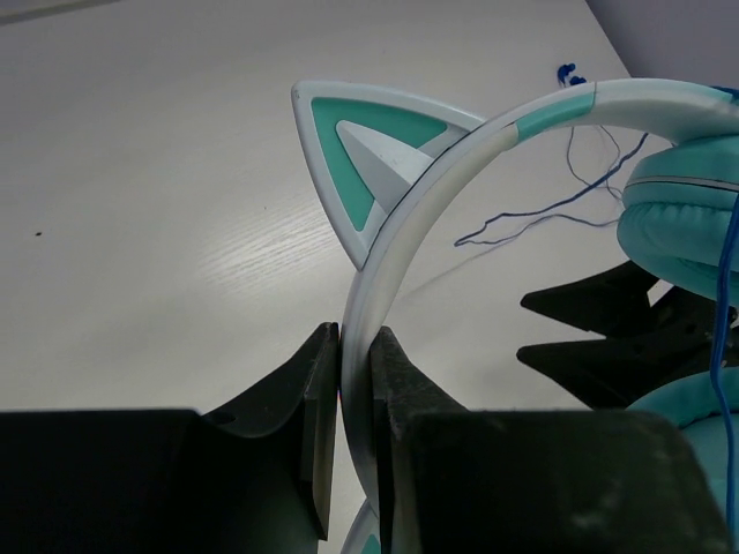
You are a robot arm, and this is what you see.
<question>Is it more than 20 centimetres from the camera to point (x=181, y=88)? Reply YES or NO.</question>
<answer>YES.</answer>
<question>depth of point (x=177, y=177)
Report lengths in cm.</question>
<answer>45.8 centimetres.</answer>
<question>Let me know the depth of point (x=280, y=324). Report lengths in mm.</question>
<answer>459 millimetres.</answer>
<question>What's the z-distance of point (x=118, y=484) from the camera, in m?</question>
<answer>0.031 metres.</answer>
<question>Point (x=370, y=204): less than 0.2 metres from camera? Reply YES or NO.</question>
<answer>YES.</answer>
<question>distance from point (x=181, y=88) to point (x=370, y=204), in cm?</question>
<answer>45.3 centimetres.</answer>
